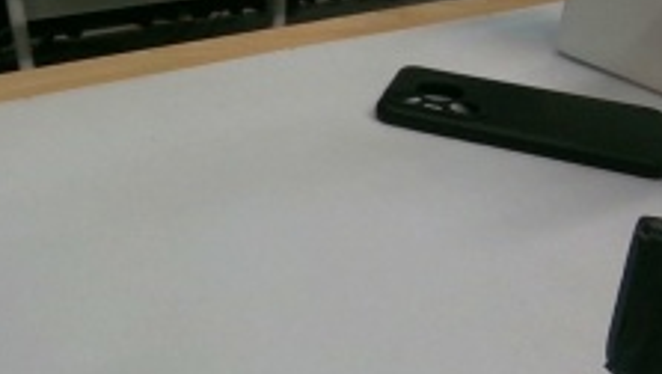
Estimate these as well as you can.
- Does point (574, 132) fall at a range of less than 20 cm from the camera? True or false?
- False
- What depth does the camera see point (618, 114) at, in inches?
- Roughly 16.5 in from the viewpoint.
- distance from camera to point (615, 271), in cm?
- The depth is 30.1 cm.
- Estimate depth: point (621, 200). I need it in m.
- Close to 0.351 m.
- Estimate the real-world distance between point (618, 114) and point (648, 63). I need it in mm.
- Best guess: 73 mm.
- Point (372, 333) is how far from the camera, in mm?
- About 252 mm.
